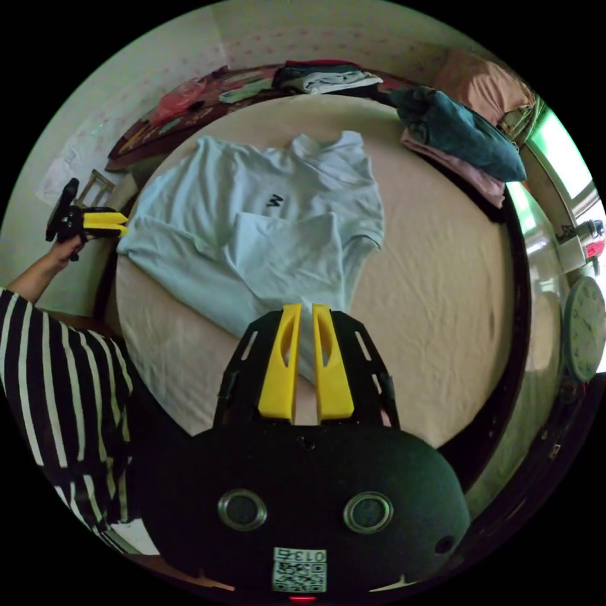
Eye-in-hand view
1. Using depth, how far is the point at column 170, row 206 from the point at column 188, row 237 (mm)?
about 117 mm
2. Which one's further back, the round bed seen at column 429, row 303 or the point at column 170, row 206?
the point at column 170, row 206
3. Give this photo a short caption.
Handling a light blue garment with grippers
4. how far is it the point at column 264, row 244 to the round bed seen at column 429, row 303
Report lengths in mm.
about 248 mm
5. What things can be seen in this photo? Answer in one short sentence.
There is a light blue garment on a pale surface, piles of folded fabric, a round clock, two grippers with yellow jaws, and a person in striped clothing.
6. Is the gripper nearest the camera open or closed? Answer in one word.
Closed
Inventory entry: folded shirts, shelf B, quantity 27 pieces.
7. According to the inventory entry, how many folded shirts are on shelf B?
The entry lists 27 pieces.
